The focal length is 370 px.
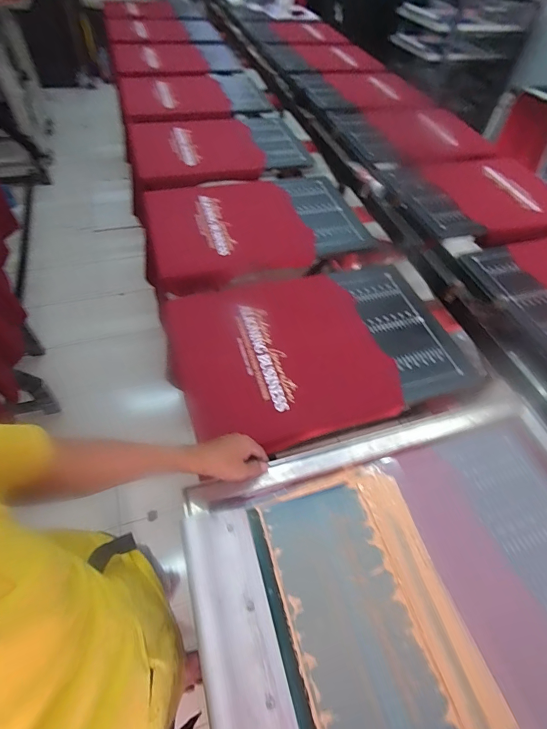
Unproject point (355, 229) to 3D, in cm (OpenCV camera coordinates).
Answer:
(24.2, -39.7, 108.3)

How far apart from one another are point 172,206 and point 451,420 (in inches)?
35.68

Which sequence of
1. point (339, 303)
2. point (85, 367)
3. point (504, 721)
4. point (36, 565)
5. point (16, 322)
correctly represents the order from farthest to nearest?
point (85, 367)
point (16, 322)
point (339, 303)
point (504, 721)
point (36, 565)

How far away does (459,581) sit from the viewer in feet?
1.868

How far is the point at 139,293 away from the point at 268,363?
1354 mm

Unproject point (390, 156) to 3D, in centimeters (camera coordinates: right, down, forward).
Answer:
(40.7, -72.6, 128.5)

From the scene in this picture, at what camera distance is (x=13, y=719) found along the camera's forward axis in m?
0.209

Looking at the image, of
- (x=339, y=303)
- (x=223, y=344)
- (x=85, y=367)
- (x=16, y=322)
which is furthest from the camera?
(x=85, y=367)

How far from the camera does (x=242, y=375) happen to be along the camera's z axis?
0.738m

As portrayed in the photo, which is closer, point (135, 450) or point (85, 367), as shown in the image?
point (135, 450)

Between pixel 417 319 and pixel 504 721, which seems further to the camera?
pixel 417 319

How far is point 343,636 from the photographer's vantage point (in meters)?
0.501

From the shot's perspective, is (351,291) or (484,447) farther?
(351,291)

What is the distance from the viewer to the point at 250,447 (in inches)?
22.53

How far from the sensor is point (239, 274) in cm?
97.7

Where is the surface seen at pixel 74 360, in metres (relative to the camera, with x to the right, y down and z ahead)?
(-0.914, -0.017, 1.693)

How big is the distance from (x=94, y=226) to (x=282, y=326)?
1776 millimetres

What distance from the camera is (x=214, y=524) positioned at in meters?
0.527

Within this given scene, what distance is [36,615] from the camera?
9.44 inches

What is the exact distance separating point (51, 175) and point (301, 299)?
232.2cm

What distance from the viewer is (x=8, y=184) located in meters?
2.201

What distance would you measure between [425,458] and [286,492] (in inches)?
10.11

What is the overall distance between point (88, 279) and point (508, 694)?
2.055 m
